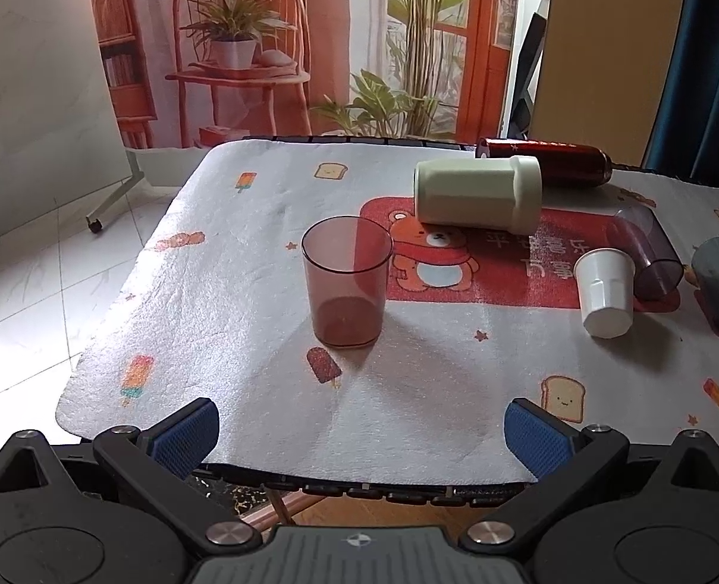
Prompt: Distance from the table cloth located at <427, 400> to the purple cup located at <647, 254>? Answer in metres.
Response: 0.27 m

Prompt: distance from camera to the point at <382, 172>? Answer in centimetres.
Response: 58 cm

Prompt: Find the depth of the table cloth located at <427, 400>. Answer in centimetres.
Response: 33 cm

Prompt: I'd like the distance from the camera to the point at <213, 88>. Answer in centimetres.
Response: 111 cm

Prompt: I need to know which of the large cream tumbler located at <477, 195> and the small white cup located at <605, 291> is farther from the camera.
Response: The large cream tumbler

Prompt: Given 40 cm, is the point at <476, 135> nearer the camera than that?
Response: No

